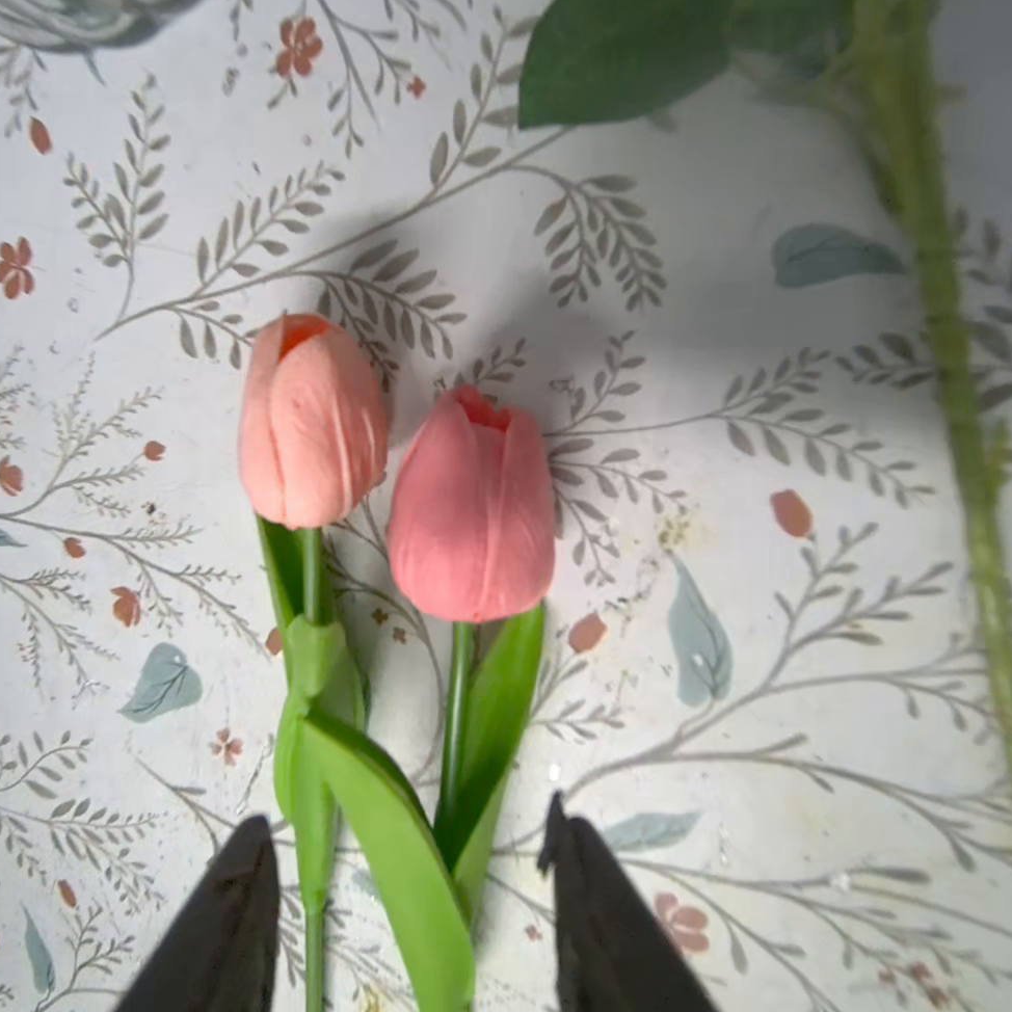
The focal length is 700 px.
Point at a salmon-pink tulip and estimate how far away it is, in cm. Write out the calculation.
Pixel: (470, 504)
Endpoints: (393, 503), (551, 503)
Apparent size = 551 - 393 = 158 px
True size ~ 3.0 cm
Depth = focal length * true size / apparent size = 700 * 3.0 / 158 = 13.3 cm
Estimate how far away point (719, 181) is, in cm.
14.0
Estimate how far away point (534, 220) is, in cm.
15.4
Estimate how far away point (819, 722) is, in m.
0.147
